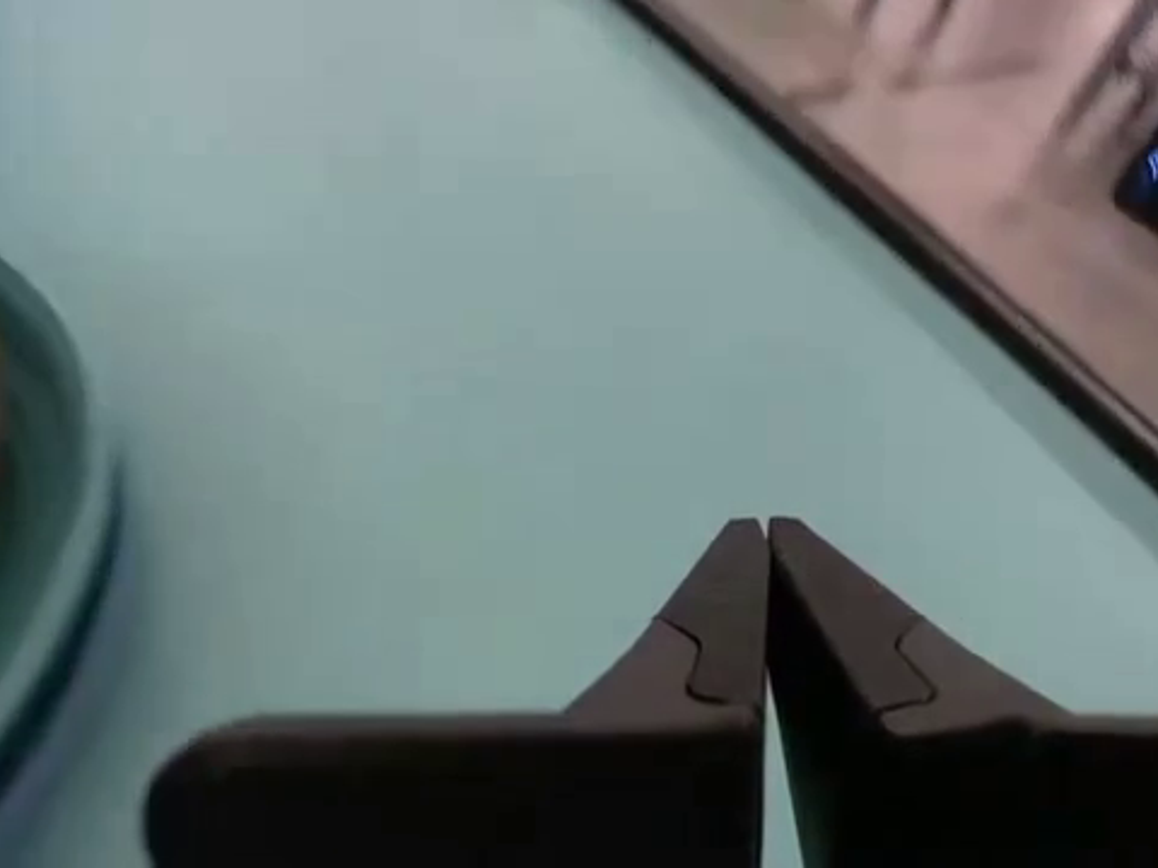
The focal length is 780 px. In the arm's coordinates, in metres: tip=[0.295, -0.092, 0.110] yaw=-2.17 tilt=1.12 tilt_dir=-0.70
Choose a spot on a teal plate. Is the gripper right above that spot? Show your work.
Teal plate: pixel (18, 567)
Where the gripper would land: (630, 816)
Error right in the image: about -0.137 m
Error up in the image: about 0.027 m
Image right, in the arm's axes = (cos(yaw), sin(yaw)) = (cos(-2.17), sin(-2.17)) = (-0.564, -0.826)
Image up, in the arm's axes = (-sin(yaw), cos(yaw)) = (0.826, -0.564)
Move = error right * image right + error up * image up = -0.137 * (-0.564, -0.826) + 0.027 * (0.826, -0.564) = (0.100, 0.098) m
New position = tip + move = (0.295, -0.092) + (0.100, 0.098) = (0.395, 0.006) m
Length of the move = sqrt(0.100^2 + 0.098^2) = 0.140 m
Lined up (within 0.02 m)? 0.140 >= 0.02, so no
